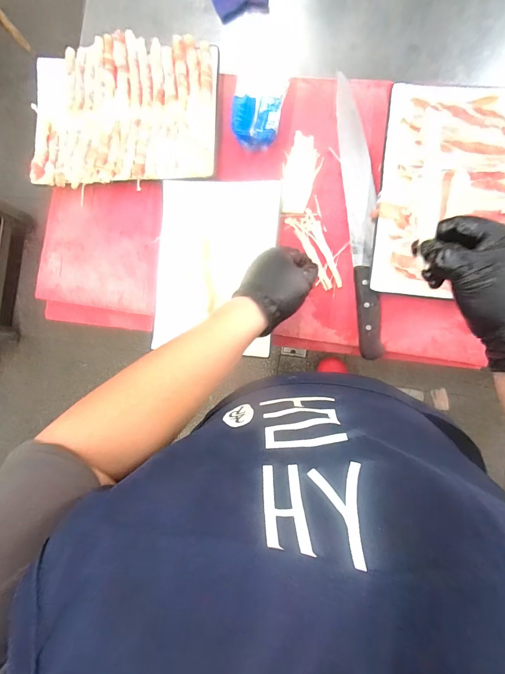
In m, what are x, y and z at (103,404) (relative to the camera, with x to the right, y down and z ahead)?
(-0.135, 0.061, 0.303)

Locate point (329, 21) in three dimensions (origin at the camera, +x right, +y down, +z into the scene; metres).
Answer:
(0.129, -0.527, 0.560)

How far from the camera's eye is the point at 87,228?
543mm

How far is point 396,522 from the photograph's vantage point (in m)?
0.21

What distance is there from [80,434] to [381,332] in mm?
394

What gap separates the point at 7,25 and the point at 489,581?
6.358 feet

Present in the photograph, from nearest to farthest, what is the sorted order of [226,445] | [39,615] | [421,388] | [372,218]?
1. [39,615]
2. [226,445]
3. [372,218]
4. [421,388]

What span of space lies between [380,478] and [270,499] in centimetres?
8.0

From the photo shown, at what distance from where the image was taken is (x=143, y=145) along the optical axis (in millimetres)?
515

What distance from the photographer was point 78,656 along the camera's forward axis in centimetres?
13.9

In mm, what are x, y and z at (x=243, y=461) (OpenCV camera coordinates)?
(-7, 98, 265)

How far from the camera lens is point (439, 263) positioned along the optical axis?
0.29 meters

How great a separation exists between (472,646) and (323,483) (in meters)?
0.11

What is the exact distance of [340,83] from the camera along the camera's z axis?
1.672ft

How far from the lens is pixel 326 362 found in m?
1.26

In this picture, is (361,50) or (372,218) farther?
(361,50)

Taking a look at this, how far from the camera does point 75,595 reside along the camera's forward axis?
158 millimetres

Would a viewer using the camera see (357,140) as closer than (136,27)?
Yes

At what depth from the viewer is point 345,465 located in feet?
0.83

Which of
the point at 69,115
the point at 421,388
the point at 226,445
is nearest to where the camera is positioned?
the point at 226,445

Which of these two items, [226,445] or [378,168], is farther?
[378,168]

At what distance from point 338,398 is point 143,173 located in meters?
0.43

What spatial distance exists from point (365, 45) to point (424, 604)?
2.366ft
